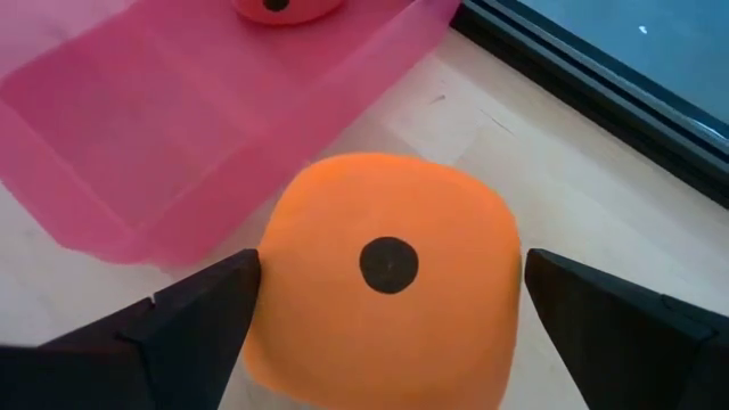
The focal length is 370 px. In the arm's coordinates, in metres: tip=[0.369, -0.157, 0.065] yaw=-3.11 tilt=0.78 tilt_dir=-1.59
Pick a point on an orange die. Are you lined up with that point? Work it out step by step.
Orange die: at (387, 273)
Going straight down, the gripper lands at: (396, 269)
Error right in the picture: about -0.003 m
Error up in the picture: about -0.001 m
Picture right, in the arm's axes = (cos(yaw), sin(yaw)) = (cos(-3.11), sin(-3.11)) = (-1.000, -0.032)
Picture up, in the arm's axes = (-sin(yaw), cos(yaw)) = (0.032, -1.000)
Move = error right * picture right + error up * picture up = -0.003 * (-1.000, -0.032) + (-0.001) * (0.032, -1.000) = (0.003, 0.001) m
New position = tip + move = (0.369, -0.157) + (0.003, 0.001) = (0.372, -0.156) m
Distance to move = sqrt(0.003^2 + 0.001^2) = 0.003 m
Lined up (within 0.02 m)? 0.003 < 0.02, so yes
